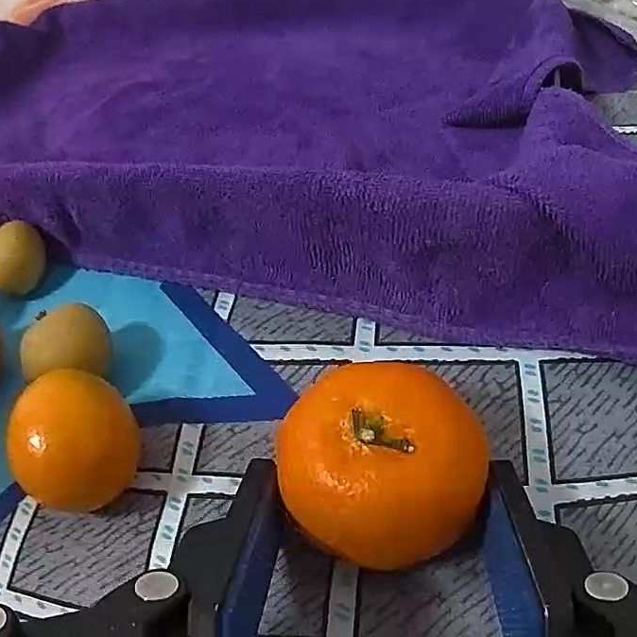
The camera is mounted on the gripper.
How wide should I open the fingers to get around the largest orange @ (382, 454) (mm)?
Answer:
~39 millimeters.
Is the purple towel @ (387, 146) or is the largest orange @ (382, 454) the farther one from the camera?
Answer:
The purple towel.
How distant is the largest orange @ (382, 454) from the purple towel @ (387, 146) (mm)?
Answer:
~140 millimeters.
